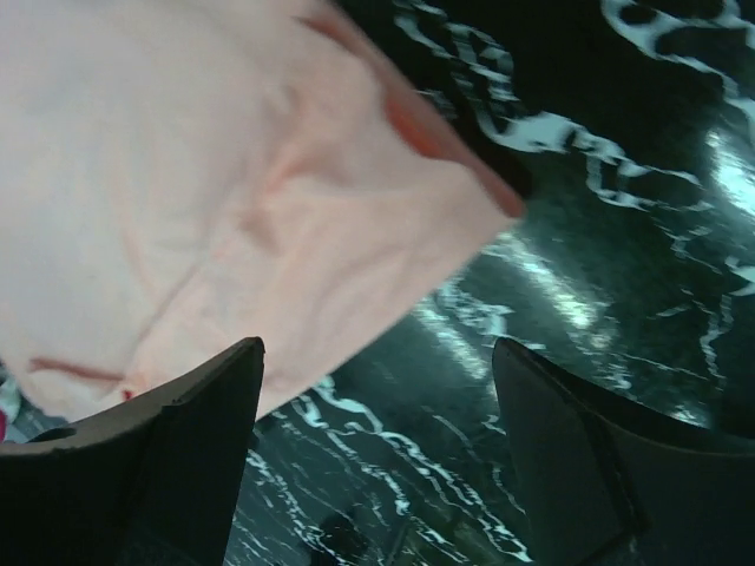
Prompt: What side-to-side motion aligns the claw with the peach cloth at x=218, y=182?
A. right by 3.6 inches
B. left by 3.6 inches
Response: B

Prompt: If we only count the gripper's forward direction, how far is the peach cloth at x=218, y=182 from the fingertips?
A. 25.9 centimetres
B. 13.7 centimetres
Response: B

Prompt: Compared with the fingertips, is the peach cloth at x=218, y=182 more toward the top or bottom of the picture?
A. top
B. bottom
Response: A

